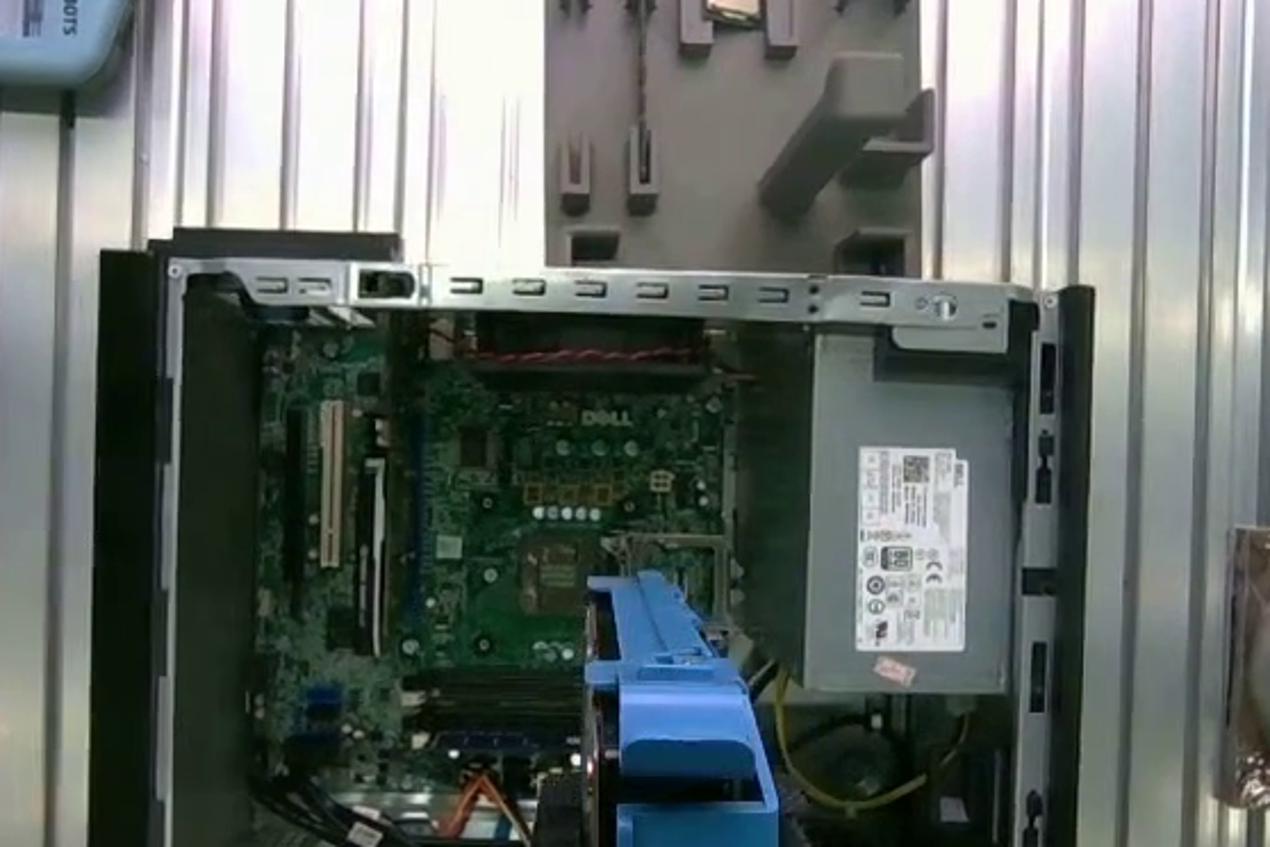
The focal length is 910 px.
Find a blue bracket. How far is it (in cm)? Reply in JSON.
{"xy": [697, 798], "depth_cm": 12.3}
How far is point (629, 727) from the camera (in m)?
0.124
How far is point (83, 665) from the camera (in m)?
0.486
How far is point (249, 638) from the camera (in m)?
0.461
